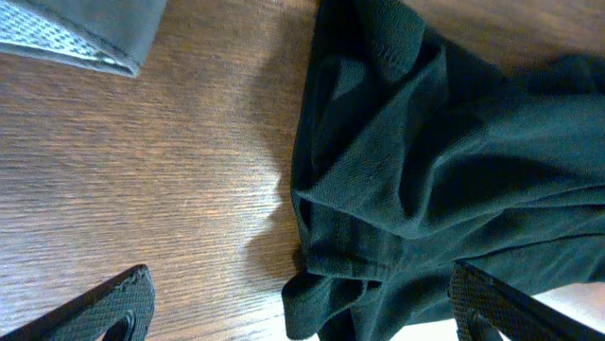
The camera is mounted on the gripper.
The fingertips would come level with the large plain black fabric garment at 503,200 after a forward move of 7.9 centimetres.
Horizontally, the large plain black fabric garment at 503,200 is offset from the gripper to the right.
